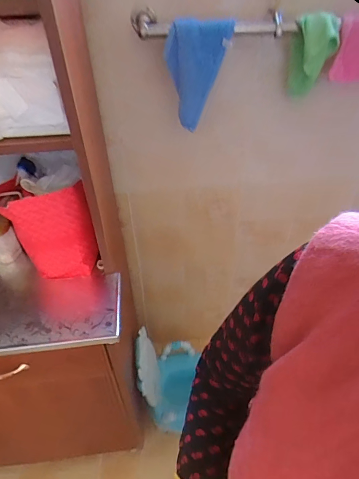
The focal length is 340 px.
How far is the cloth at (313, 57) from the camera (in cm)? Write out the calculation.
Opposite edges: (314, 12), (305, 94)
Real size ~ 17.6 cm
Size in the image = sqrt((314 - 305)**2 + (94 - 12)**2) = 82 px
Depth = focal length * real size / size in the image = 340 * 17.6 / 82 = 73.0 cm
